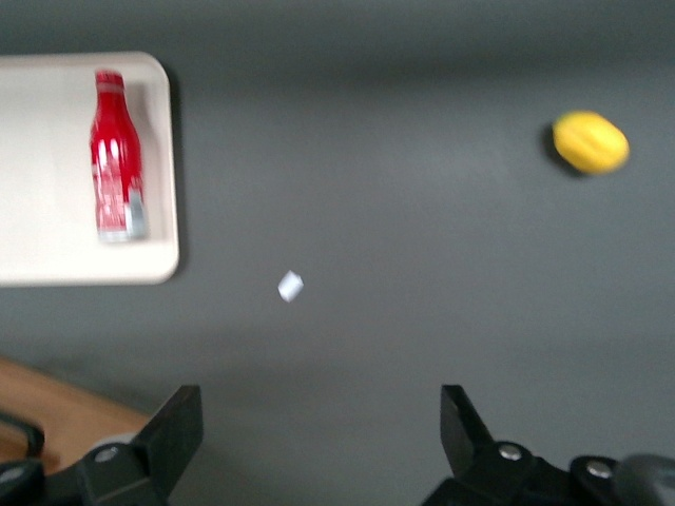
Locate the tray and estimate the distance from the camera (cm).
column 62, row 253, 50.5cm

